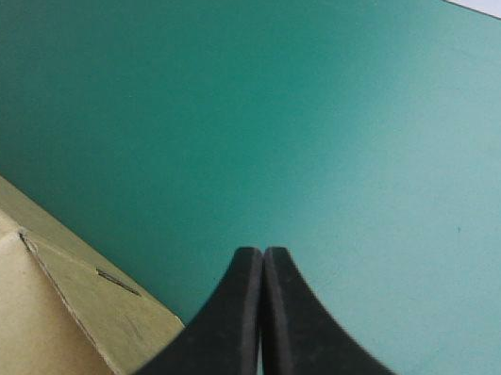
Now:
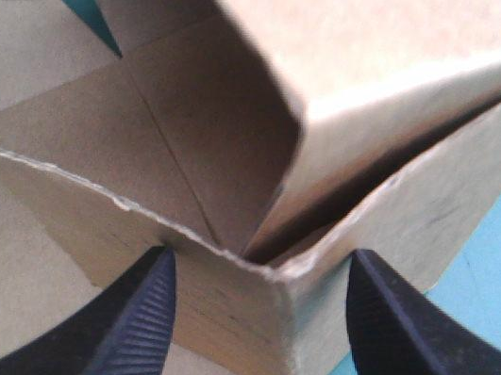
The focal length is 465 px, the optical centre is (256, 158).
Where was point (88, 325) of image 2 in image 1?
on the gripper
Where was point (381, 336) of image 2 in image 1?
on the gripper
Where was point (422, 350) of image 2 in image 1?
on the gripper
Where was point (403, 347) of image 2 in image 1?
on the gripper
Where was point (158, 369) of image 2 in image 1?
on the gripper
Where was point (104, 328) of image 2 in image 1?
on the gripper
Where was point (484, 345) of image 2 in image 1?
on the gripper
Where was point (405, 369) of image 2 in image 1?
on the gripper
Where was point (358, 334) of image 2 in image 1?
on the gripper
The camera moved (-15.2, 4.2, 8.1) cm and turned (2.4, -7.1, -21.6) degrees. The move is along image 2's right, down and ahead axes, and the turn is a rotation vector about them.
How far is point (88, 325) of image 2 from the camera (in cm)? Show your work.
Same point in image 1: it moves with the camera, so can't triangulate
Depth ≈ 8.1 cm
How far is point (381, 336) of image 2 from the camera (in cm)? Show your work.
Same point in image 1: it moves with the camera, so can't triangulate
Depth ≈ 9.4 cm
